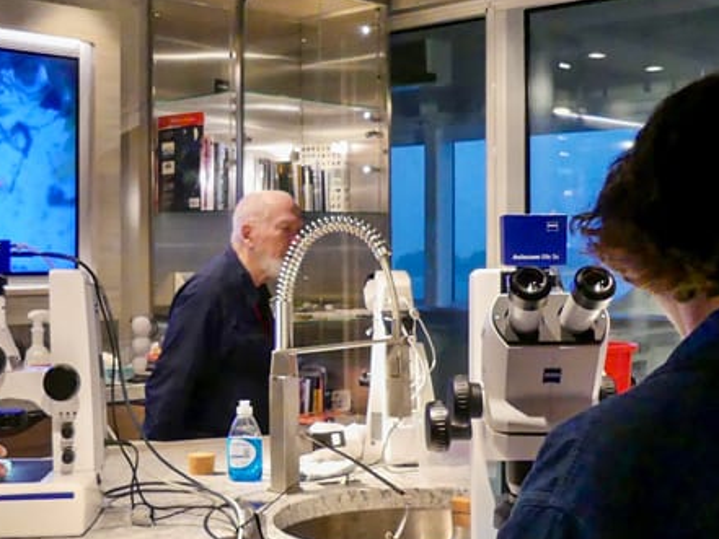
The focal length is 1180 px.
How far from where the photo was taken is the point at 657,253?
0.96 m

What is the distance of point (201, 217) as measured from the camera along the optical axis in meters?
5.07

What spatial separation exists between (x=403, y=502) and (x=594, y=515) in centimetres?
160

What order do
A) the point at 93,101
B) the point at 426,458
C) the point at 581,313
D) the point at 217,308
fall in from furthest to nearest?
the point at 93,101
the point at 217,308
the point at 426,458
the point at 581,313

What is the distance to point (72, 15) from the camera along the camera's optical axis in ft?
15.7

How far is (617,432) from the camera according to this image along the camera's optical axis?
0.87 meters

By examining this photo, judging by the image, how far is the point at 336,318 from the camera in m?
5.29

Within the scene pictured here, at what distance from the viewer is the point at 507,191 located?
5.41 m

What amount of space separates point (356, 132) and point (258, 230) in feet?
5.31

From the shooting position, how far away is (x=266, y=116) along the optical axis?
508 centimetres

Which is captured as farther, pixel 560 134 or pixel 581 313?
pixel 560 134

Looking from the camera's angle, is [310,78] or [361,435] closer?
[361,435]

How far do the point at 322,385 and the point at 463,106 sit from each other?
5.19ft

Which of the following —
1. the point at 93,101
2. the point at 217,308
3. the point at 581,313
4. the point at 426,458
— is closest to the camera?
the point at 581,313

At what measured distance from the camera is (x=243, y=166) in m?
4.93

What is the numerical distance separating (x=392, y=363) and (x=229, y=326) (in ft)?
4.29

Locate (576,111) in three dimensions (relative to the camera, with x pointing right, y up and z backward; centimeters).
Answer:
(94, 69, -533)

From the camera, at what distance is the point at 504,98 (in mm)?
5396

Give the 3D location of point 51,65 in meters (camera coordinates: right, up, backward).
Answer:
(-1.24, 0.82, -4.72)

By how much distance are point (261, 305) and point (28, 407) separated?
64.0 inches

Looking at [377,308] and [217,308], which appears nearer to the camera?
[377,308]

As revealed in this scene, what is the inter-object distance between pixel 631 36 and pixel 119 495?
141 inches

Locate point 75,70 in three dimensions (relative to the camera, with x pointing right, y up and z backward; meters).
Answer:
(-1.16, 0.81, -4.81)
